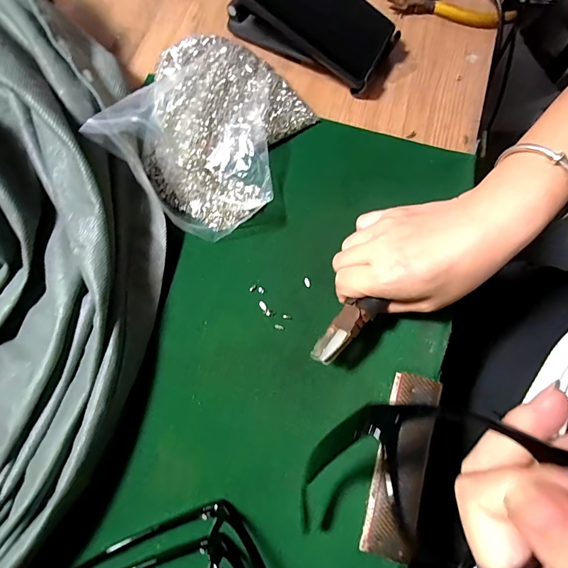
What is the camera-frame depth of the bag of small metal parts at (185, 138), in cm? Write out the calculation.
Edges: (152, 81), (272, 200)
Real size parallel to the image plane ≈ 14.2 cm
Apparent size = √((272 - 152)² + (200 - 81)²) = 169 px
Focal length ≈ 380 px
Distance = focal length × real size / apparent size = 380 × 14.2 / 169 = 31.9 cm
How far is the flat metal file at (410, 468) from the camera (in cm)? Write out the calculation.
Edges: (420, 375), (384, 558)
Real size parallel to the image plane ≈ 12.9 cm
Apparent size = √((420 - 384)² + (558 - 375)²) = 187 px
Distance = focal length × real size / apparent size = 380 × 12.9 / 187 = 26.2 cm
